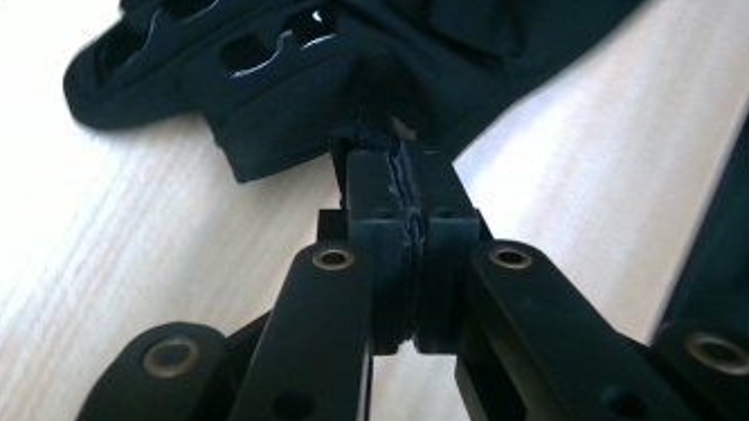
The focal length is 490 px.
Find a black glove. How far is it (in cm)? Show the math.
Position in the image: (471, 5)
Edge pixels: (82, 51), (581, 51)
Apparent span = 581 - 82 = 499 px
Real span ≈ 16.1 cm
Distance = focal length × real span / apparent span = 490 × 16.1 / 499 = 15.8 cm
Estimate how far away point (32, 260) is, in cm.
14.4
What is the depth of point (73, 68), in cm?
14.5
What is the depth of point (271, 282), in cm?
15.6
